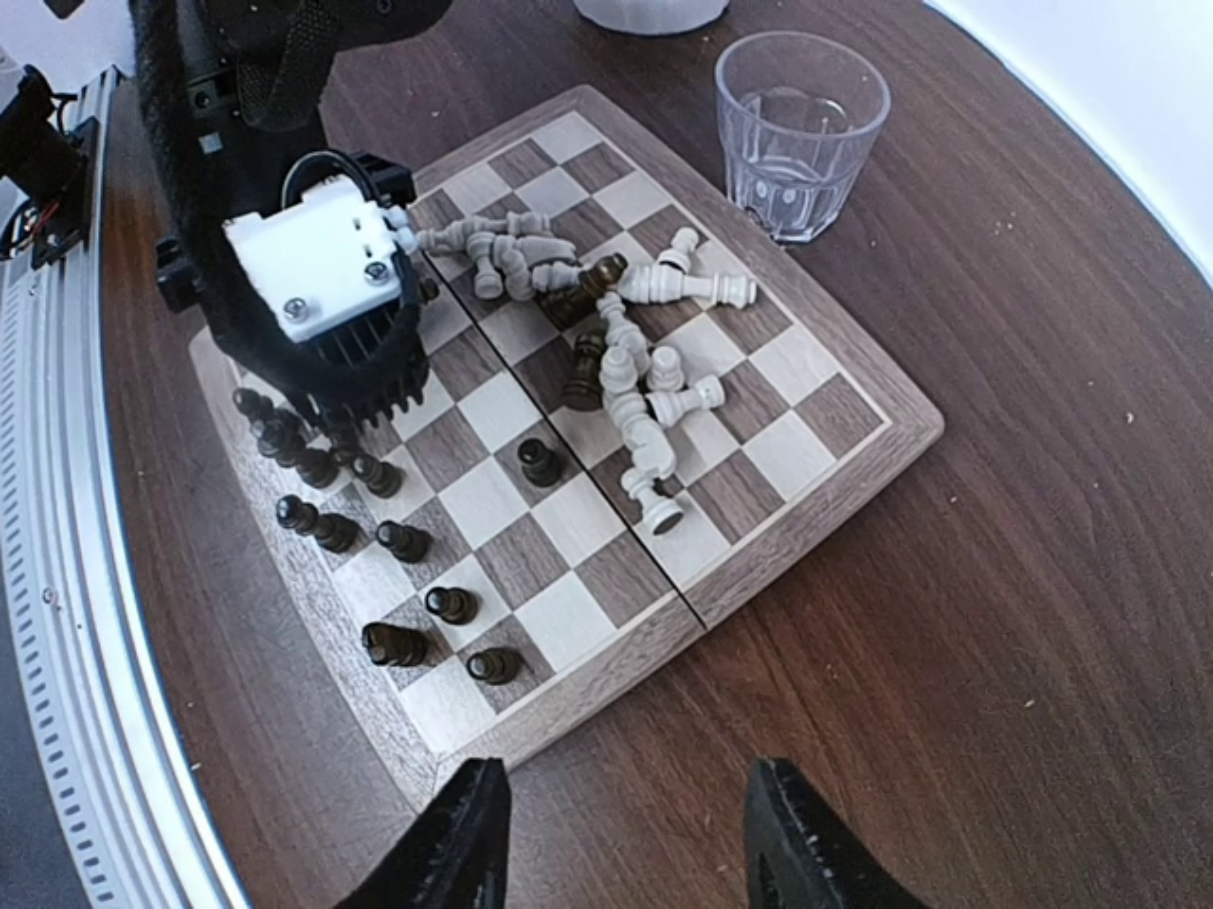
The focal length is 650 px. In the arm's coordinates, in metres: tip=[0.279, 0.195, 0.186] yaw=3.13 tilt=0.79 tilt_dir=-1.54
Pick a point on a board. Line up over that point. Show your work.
Board: at (596, 597)
Spot straight below the gripper: (645, 729)
Offset right in the image ≈ -0.019 m
Offset up in the image ≈ 0.055 m
Image right, in the arm's axes = (cos(yaw), sin(yaw)) = (cos(3.13), sin(3.13)) = (-1.000, 0.012)
Image up, in the arm's axes = (-sin(yaw), cos(yaw)) = (-0.012, -1.000)
Move = offset right × image right + offset up × image up = -0.019 × (-1.000, 0.012) + 0.055 × (-0.012, -1.000) = (0.018, -0.055) m
Goal = tip + move = (0.279, 0.195) + (0.018, -0.055) = (0.297, 0.140) m
Length of the move = √(0.018² + (-0.055)²) = 0.058 m
Lined up before moving (within 0.02 m)? 0.058 ≥ 0.02, so no
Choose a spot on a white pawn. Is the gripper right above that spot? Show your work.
White pawn: at (664, 512)
Spot straight below the gripper: (645, 729)
Offset right in the image ≈ 0.010 m
Offset up in the image ≈ 0.084 m
Image right, in the arm's axes = (cos(yaw), sin(yaw)) = (cos(3.13), sin(3.13)) = (-1.000, 0.012)
Image up, in the arm's axes = (-sin(yaw), cos(yaw)) = (-0.012, -1.000)
Move = offset right × image right + offset up × image up = 0.010 × (-1.000, 0.012) + 0.084 × (-0.012, -1.000) = (-0.011, -0.084) m
Goal = tip + move = (0.279, 0.195) + (-0.011, -0.084) = (0.268, 0.111) m
Length of the move = √((-0.011)² + (-0.084)²) = 0.085 m
Lined up (within 0.02 m)? 0.085 ≥ 0.02, so no
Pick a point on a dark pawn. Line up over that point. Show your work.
Dark pawn: at (402, 540)
Spot straight below the gripper: (645, 729)
Offset right in the image ≈ -0.096 m
Offset up in the image ≈ 0.076 m
Image right, in the arm's axes = (cos(yaw), sin(yaw)) = (cos(3.13), sin(3.13)) = (-1.000, 0.012)
Image up, in the arm's axes = (-sin(yaw), cos(yaw)) = (-0.012, -1.000)
Move = offset right × image right + offset up × image up = -0.096 × (-1.000, 0.012) + 0.076 × (-0.012, -1.000) = (0.095, -0.077) m
Goal = tip + move = (0.279, 0.195) + (0.095, -0.077) = (0.374, 0.118) m
Length of the move = √(0.095² + (-0.077)²) = 0.122 m
Lined up before moving (within 0.02 m)? 0.122 ≥ 0.02, so no
